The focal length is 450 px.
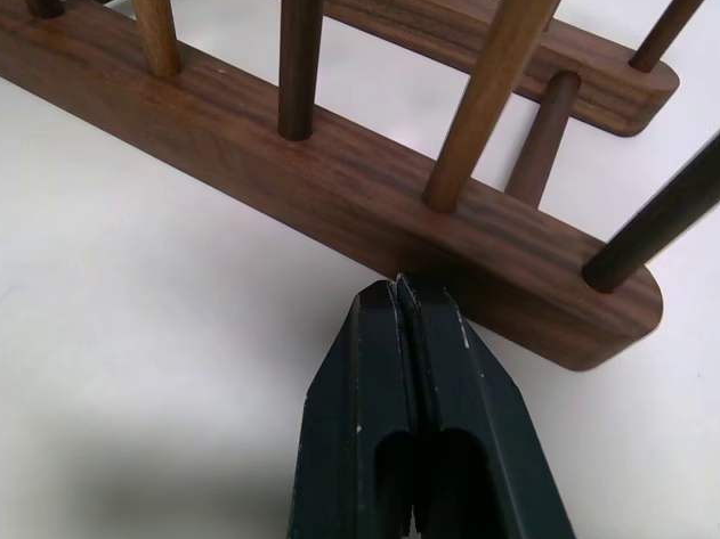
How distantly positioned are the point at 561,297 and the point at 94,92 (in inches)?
4.77

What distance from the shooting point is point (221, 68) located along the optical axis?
0.364 ft

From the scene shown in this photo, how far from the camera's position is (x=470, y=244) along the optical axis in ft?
0.302

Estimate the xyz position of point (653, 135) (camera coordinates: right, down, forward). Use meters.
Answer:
(0.114, -0.053, 0.175)

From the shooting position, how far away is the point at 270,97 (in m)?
0.108

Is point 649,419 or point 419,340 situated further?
point 649,419

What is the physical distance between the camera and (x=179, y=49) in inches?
4.44

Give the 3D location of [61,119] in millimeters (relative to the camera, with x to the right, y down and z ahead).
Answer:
(-87, -44, 128)

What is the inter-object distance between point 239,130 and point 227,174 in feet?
0.046

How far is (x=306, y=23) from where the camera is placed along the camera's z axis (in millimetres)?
79

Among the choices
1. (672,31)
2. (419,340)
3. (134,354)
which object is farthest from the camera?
(672,31)

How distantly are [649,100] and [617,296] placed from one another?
0.103 metres

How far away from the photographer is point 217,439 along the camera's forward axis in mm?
89

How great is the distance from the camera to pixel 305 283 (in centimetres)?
11.0

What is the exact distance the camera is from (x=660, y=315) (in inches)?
3.53

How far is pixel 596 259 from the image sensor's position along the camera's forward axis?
0.289ft

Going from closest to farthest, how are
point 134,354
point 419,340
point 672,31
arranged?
point 419,340, point 134,354, point 672,31

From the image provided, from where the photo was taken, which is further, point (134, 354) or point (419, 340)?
point (134, 354)

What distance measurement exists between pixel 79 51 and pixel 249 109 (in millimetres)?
47

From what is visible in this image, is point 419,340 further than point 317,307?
No

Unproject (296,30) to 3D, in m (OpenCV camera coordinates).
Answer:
(-0.011, -0.043, 0.080)

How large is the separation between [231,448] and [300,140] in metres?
0.067
